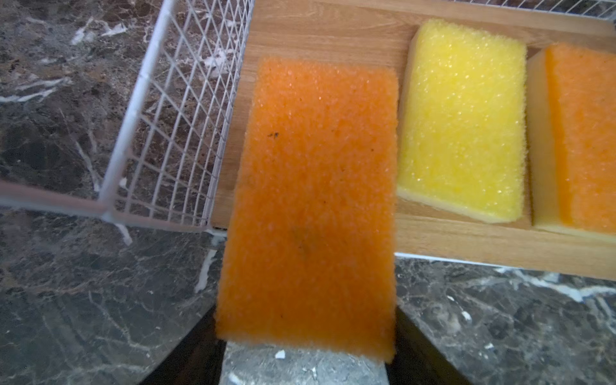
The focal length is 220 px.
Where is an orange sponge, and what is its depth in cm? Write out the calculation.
Pixel: (310, 199)
Edges: (234, 199), (393, 216)
Size in the image = √((393 - 234)² + (216 - 199)²) = 160 px
True size ≈ 6.5 cm
Depth = focal length × true size / size in the image = 220 × 6.5 / 160 = 8.9 cm
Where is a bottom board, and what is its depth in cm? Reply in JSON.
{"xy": [316, 29], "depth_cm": 16.8}
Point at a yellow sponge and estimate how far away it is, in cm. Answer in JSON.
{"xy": [462, 122], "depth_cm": 13.0}
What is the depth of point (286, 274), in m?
0.080
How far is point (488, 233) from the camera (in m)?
0.135
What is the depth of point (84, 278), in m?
0.139
